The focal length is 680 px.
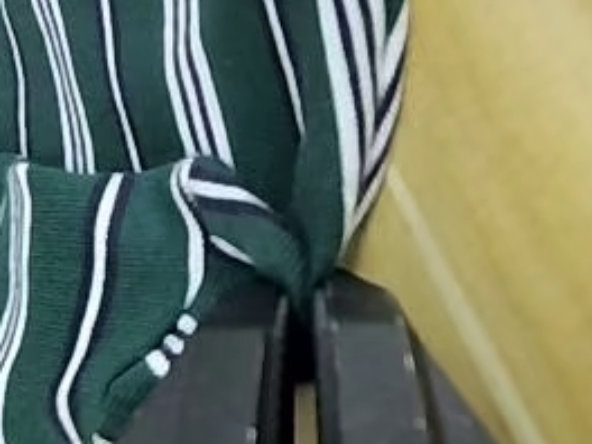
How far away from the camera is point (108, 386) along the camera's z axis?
0.110 metres

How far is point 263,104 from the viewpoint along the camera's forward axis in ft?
0.359

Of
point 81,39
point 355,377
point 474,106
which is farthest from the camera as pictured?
point 81,39

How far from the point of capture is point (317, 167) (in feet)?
0.330

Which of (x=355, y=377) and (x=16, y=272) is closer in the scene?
(x=355, y=377)

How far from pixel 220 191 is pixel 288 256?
0.054ft

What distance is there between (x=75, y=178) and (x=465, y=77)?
73 millimetres

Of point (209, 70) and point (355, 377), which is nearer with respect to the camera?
point (355, 377)

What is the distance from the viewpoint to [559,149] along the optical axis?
9.2cm

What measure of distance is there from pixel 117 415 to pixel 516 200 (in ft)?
0.228

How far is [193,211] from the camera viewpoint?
10.5 centimetres

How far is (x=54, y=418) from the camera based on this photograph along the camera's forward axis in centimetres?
11.5

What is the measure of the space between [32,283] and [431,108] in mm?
75

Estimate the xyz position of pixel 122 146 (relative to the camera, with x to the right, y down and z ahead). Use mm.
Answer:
(-33, -14, 127)

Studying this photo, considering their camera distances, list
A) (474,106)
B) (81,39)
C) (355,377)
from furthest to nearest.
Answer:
(81,39)
(474,106)
(355,377)

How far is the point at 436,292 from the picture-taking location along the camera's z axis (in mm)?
98

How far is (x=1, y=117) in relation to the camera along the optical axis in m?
0.156

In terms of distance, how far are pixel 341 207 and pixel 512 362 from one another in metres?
0.031

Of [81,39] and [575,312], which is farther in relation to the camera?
[81,39]

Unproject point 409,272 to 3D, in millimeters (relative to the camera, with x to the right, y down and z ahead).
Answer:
(17, 7, 100)

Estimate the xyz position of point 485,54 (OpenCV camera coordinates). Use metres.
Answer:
(0.028, -0.025, 0.099)

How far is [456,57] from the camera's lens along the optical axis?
10.2cm

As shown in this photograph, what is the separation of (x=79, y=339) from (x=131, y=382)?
0.013 meters
